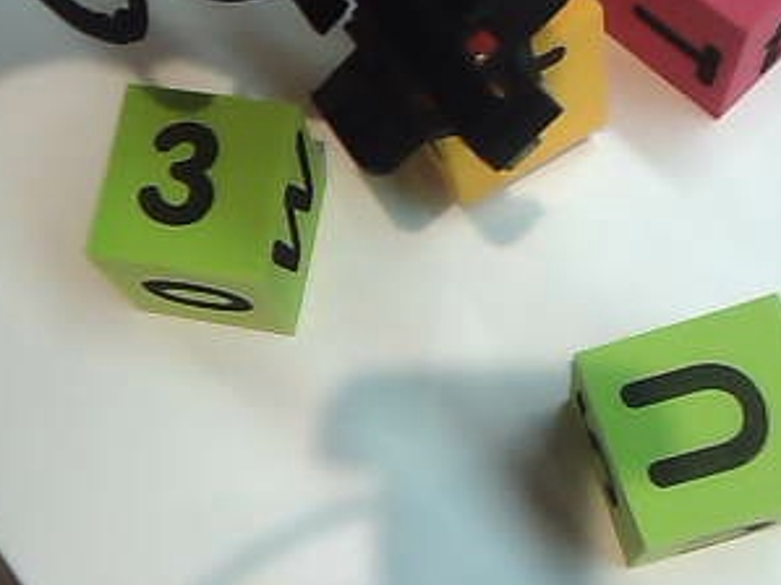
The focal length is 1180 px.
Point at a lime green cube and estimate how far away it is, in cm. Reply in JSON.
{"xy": [207, 220], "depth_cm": 31.4}
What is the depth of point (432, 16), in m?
0.23
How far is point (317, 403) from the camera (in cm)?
34.9
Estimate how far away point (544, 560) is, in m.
0.33
